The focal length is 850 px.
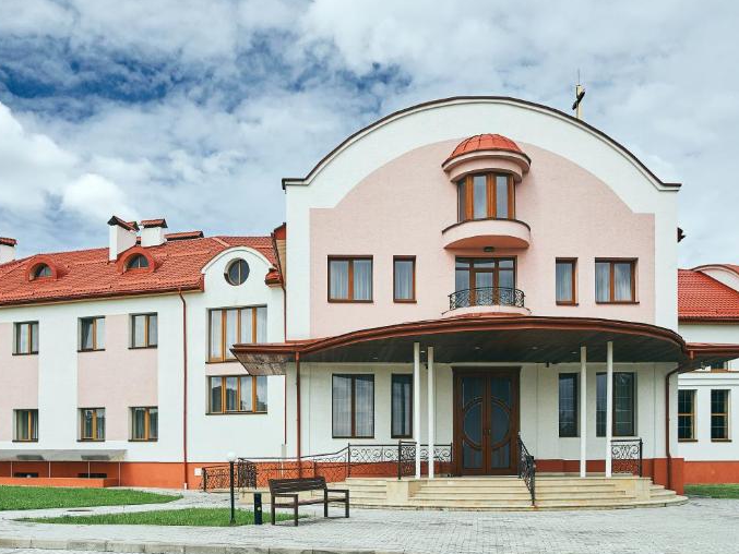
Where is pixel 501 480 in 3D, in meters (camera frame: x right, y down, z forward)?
(3.02, 4.67, 19.72)

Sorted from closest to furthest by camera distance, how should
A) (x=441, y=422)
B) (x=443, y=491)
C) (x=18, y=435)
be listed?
(x=443, y=491) → (x=441, y=422) → (x=18, y=435)

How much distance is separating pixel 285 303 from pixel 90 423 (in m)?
8.79

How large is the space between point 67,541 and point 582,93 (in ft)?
73.7

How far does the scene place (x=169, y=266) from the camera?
96.9ft

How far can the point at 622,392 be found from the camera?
24166 mm

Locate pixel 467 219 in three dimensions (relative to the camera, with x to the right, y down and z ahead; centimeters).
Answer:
(272, -159, 2363)

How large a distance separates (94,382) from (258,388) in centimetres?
624

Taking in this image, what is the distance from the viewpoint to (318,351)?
72.1 ft

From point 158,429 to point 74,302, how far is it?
5.53 metres

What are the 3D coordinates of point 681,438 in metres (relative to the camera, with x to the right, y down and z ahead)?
(10.87, 5.65, 30.19)

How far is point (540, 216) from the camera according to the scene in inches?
963

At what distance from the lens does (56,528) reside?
13620 millimetres

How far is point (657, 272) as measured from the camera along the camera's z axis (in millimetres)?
24588

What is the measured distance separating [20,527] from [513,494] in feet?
34.1

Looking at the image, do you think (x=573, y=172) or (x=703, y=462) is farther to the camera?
(x=703, y=462)

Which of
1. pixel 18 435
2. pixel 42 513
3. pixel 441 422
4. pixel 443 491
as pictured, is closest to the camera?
pixel 42 513

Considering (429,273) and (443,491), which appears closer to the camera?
(443,491)

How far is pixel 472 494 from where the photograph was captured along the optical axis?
19224 mm

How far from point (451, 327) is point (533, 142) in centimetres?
841

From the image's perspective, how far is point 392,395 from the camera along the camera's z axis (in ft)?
78.2

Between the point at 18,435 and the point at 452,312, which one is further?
the point at 18,435

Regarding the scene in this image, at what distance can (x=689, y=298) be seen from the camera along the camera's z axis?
31952mm
